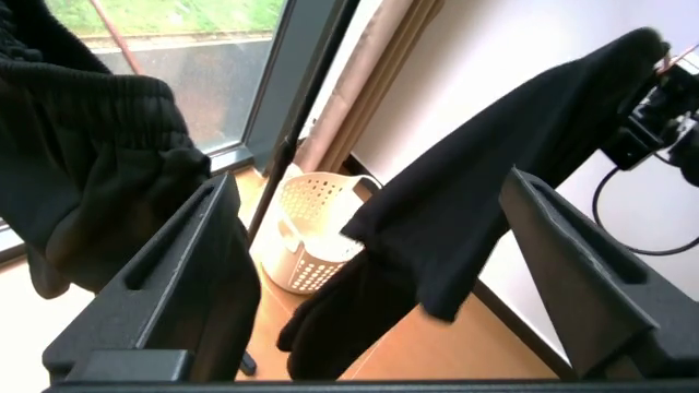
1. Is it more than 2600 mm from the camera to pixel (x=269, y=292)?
no
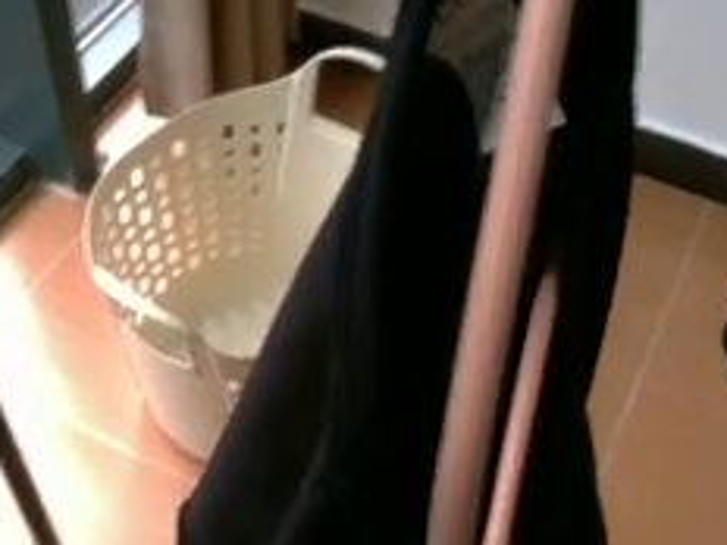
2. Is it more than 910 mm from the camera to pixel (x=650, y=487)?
yes
